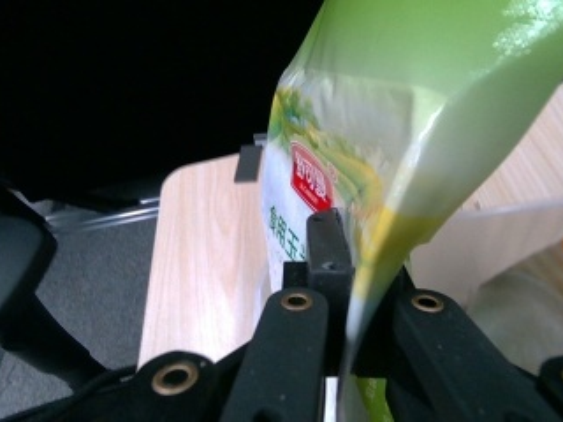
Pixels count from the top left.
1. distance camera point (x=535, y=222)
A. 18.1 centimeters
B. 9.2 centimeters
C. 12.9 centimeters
A.
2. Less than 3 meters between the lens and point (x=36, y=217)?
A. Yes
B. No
A.
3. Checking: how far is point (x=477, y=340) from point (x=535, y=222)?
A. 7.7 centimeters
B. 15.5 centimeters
B.
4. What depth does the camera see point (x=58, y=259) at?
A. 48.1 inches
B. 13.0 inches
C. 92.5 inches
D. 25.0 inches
A.
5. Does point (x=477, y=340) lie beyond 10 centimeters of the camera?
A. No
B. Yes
A.
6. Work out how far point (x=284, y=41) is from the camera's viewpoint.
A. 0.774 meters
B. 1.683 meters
A.
